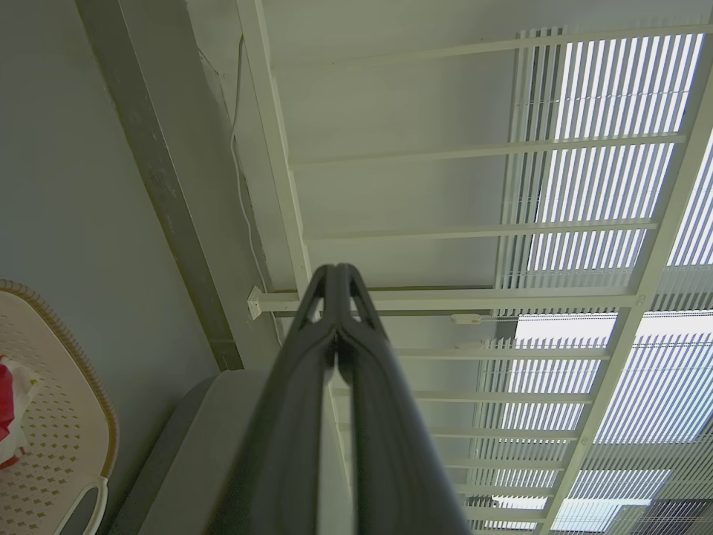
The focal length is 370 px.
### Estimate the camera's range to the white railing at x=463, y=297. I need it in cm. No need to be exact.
96 cm.

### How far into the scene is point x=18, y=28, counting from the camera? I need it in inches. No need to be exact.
16 in.

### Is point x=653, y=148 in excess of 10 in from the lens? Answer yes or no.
Yes.

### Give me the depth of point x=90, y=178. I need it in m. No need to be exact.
0.53 m.

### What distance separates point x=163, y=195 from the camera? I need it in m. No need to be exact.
0.67 m.

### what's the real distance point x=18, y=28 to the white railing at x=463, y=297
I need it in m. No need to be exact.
0.99 m.

